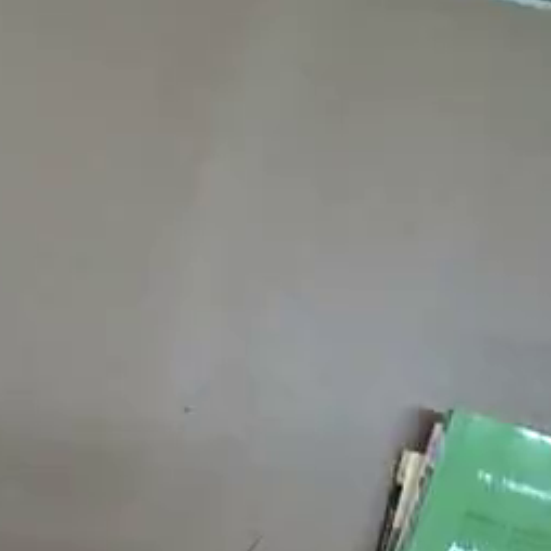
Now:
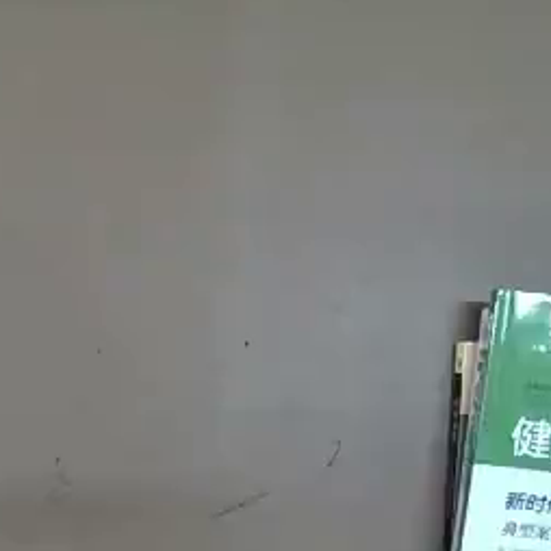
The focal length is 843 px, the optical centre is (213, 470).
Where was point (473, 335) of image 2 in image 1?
[422, 447]
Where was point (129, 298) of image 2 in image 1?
[71, 339]
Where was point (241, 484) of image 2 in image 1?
out of view
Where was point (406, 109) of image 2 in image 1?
[395, 201]
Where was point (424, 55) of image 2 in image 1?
[423, 150]
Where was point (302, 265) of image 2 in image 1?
[259, 341]
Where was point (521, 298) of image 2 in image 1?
[476, 422]
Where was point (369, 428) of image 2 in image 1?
[297, 522]
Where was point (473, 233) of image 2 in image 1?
[441, 342]
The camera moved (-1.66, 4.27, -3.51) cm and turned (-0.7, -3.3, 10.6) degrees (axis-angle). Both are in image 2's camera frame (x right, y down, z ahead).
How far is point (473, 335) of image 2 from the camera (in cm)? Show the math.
Same point in image 1: (422, 447)
Lens distortion: small
Without the rotation = (422, 447) rotated by (0.7, 3.3, -10.6) degrees = (465, 393)
Disparity in y = 393 - 335 = 58 px
Pixels from centre = 393 - 470 = -77 px
Depth = (focal length * move down - pixels from centre * move ahead) / disparity = (843 * 4.27 - (-77) * (-3.51)) / 58 = (3599.61 - 270.27) / 58 = 3329.34 / 58 = 57.4 cm
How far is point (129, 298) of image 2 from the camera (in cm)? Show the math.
Same point in image 1: (71, 339)
Lens distortion: small
Without the rotation = (71, 339) rotated by (0.7, 3.3, -10.6) degrees = (98, 353)
Disparity in y = 353 - 298 = 55 px
Pixels from centre = 353 - 470 = -117 px
Depth = (focal length * move down - pixels from centre * move ahead) / disparity = (843 * 4.27 - (-117) * (-3.51)) / 55 = (3599.61 - 410.67) / 55 = 3188.94 / 55 = 58.0 cm
